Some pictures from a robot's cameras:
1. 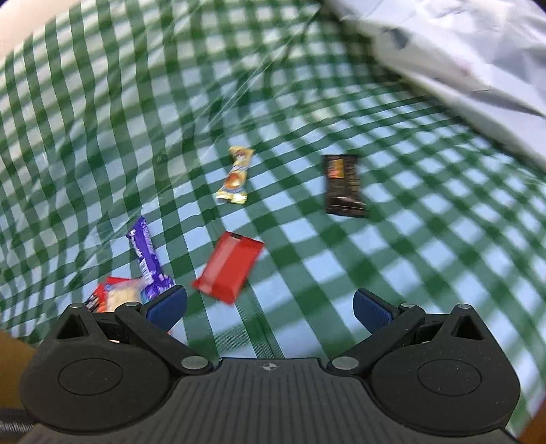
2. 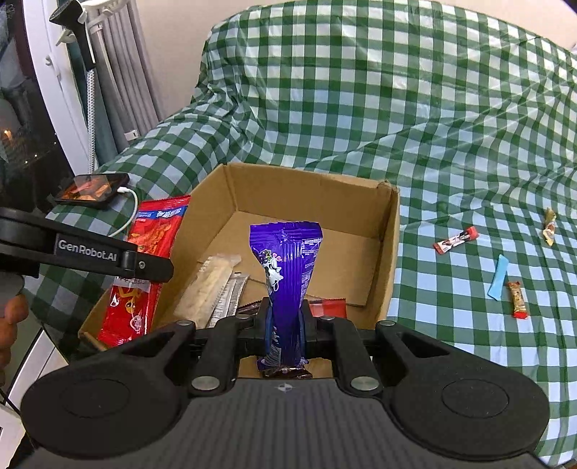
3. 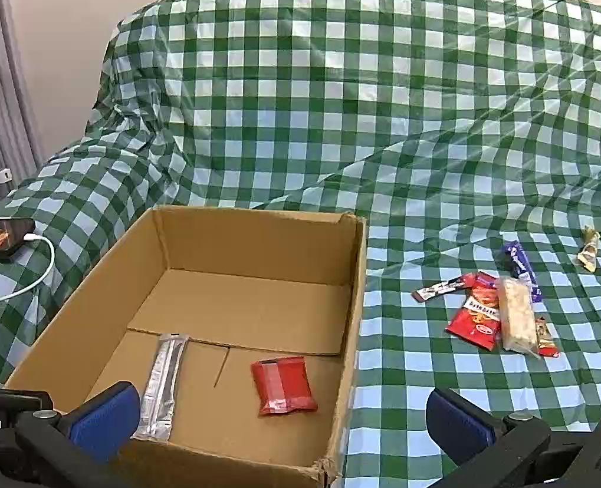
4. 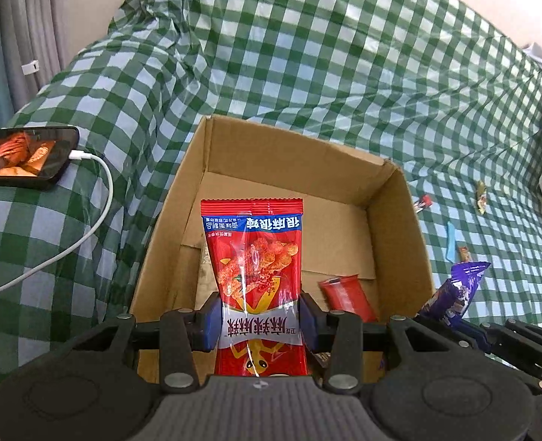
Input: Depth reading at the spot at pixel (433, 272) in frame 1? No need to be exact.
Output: 22 cm
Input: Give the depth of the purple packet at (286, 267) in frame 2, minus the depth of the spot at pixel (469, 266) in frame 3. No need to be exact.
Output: -53 cm
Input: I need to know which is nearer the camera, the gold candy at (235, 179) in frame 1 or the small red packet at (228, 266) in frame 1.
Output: the small red packet
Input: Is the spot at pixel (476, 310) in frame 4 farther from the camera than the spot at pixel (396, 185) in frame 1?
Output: yes
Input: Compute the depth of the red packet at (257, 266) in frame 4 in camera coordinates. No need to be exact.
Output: 15 cm
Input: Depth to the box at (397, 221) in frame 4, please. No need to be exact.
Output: 35 cm
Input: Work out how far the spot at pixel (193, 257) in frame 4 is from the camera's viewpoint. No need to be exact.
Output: 33 cm
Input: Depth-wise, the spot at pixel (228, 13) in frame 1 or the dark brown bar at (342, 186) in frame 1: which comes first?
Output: the dark brown bar at (342, 186) in frame 1
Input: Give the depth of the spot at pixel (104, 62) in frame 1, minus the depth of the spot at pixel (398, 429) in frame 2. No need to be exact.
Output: 28 cm
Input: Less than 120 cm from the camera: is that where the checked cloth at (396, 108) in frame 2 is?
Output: yes
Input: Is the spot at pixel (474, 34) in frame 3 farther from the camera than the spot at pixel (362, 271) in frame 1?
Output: yes
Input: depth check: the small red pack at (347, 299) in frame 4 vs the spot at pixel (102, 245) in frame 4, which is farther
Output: the small red pack at (347, 299) in frame 4
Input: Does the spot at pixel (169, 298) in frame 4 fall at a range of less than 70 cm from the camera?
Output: yes
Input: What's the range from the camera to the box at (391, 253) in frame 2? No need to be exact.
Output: 27 cm
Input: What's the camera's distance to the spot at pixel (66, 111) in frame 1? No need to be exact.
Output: 33 cm
